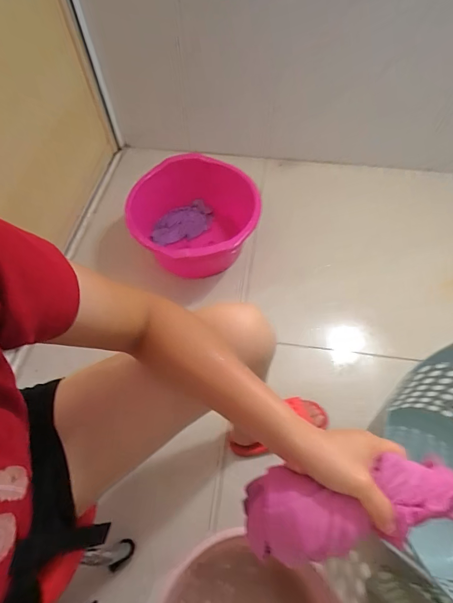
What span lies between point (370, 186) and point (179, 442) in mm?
1180

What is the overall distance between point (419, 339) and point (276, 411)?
101.9 cm

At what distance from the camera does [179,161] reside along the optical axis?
1.071m

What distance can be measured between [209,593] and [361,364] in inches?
24.88

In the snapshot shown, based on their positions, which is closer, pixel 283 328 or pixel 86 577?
pixel 86 577

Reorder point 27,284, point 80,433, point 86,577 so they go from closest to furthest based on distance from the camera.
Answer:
point 27,284 < point 80,433 < point 86,577

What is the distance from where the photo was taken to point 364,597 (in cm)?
68.5

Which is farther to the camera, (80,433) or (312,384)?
(312,384)

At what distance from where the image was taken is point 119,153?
152.9cm

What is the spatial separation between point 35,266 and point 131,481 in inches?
27.75

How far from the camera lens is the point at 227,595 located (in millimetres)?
665

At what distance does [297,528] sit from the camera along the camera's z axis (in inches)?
13.00

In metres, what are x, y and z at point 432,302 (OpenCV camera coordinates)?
(0.714, 0.005, 1.175)

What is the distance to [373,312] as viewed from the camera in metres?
1.217

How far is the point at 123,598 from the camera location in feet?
2.407

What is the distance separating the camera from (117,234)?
137.0 cm

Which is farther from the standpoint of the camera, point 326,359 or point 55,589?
point 326,359

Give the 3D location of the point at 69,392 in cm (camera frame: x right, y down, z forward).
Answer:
(-21.3, 12.3, 45.9)

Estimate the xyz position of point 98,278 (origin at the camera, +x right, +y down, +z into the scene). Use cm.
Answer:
(-13.3, -2.4, 35.3)

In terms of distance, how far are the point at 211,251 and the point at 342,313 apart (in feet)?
1.945

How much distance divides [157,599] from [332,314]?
0.963 m

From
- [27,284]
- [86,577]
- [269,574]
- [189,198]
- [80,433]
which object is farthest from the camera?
[189,198]

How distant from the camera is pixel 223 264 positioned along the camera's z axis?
1.052 meters
